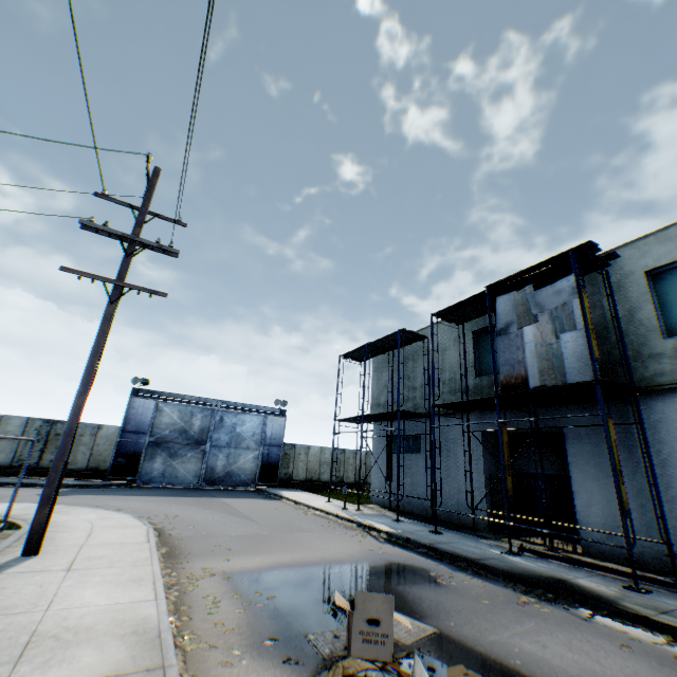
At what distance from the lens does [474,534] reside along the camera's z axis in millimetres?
12758

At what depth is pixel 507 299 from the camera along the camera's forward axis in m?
12.4

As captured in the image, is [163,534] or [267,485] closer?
[163,534]

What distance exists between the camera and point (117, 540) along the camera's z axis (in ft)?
27.1

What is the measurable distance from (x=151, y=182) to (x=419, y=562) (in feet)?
42.9

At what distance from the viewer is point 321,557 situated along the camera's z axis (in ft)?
29.0

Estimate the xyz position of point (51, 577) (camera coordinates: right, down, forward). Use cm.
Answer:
(-484, 402, 571)

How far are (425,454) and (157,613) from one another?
13.5 m

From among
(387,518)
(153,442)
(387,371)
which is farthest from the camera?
(153,442)

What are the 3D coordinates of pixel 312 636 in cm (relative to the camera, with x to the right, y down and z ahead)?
(-37, 427, 485)

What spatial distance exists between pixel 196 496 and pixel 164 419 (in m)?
7.51

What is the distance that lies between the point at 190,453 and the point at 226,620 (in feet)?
71.5

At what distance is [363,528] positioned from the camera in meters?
13.2

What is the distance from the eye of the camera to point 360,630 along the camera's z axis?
427cm

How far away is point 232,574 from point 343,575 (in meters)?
2.41

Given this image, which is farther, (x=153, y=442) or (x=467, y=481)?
(x=153, y=442)

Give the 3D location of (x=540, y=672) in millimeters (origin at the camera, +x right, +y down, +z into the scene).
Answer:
(2614, 4329, 4391)

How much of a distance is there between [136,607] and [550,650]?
19.9ft

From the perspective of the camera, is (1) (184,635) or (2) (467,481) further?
(2) (467,481)

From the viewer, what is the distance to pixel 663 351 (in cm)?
1018

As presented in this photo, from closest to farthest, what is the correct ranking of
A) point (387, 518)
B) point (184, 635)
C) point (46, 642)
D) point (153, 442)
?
point (46, 642) < point (184, 635) < point (387, 518) < point (153, 442)

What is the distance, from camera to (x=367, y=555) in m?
9.40

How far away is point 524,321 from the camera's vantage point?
11.5 meters
